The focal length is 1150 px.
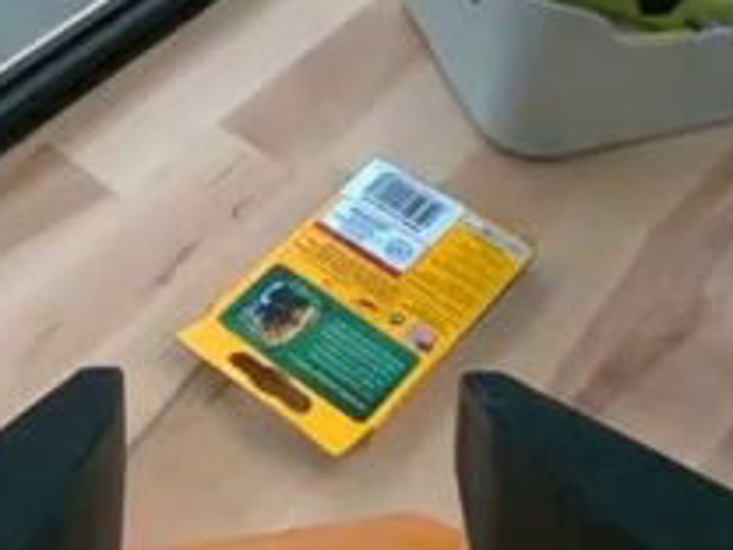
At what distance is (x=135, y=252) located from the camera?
415mm

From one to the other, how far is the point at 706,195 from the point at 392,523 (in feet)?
0.737

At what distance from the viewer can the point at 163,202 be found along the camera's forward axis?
1.415 feet

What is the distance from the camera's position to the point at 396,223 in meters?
0.420

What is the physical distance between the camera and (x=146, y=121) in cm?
45.7

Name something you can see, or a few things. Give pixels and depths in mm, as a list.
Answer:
- grey tray (565, 65): 418 mm

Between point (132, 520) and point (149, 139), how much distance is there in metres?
0.165

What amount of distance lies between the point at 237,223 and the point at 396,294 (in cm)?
6.9

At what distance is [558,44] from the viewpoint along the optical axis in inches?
16.12

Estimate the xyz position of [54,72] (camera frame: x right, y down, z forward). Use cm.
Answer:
(-12.9, -8.3, 45.3)

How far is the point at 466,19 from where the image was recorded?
0.441 m

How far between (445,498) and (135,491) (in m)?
0.097

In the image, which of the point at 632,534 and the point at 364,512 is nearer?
the point at 632,534

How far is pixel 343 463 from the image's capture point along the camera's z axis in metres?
0.371

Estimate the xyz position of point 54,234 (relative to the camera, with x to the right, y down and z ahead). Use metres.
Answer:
(-0.118, -0.015, 0.418)

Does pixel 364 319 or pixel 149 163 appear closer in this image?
pixel 364 319

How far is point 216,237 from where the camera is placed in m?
0.424

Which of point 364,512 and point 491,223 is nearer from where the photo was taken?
point 364,512
